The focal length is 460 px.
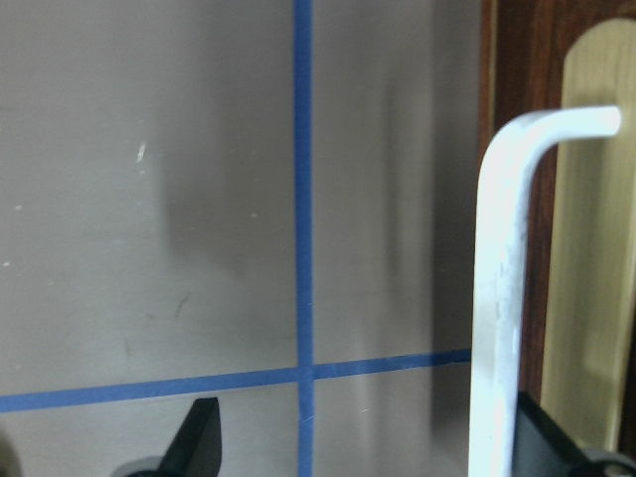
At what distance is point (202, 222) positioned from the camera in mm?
250

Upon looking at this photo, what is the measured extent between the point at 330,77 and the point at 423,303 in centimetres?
14.9

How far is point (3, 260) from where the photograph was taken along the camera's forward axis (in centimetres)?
23.1

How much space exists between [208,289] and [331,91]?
0.13m

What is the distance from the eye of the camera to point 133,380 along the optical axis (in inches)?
10.24

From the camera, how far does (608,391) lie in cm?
14.6

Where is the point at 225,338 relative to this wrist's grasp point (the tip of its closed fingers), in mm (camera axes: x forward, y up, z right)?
(107, 1, -68)

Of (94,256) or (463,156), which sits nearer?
(94,256)

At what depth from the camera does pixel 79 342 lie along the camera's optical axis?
249mm

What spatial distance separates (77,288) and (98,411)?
0.241ft

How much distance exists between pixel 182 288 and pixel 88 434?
0.10 m

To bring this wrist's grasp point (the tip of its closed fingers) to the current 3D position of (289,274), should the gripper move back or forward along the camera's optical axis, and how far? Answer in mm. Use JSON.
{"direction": "forward", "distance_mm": 109}

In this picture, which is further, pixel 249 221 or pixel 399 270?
pixel 399 270

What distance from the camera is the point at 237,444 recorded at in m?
0.28

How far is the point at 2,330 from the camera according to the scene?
0.24 m

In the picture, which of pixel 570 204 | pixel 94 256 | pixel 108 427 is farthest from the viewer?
pixel 108 427

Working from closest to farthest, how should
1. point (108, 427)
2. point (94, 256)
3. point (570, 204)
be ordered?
1. point (570, 204)
2. point (94, 256)
3. point (108, 427)

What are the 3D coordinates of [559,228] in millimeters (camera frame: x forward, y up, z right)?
(160, 4, 83)

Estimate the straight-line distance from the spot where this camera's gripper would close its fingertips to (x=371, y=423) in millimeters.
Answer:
159

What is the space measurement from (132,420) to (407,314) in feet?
0.58

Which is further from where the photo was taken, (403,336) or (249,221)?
(403,336)

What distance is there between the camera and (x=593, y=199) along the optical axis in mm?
147

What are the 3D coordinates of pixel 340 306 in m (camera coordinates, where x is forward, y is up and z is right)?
(0.281, -0.040, 0.012)

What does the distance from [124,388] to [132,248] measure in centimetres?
8.1

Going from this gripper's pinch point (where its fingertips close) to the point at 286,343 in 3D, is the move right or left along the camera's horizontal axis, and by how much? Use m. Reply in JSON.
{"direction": "left", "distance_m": 0.033}

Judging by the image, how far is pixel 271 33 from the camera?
0.24 m

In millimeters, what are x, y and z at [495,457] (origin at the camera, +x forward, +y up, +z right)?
(138, -65, 52)
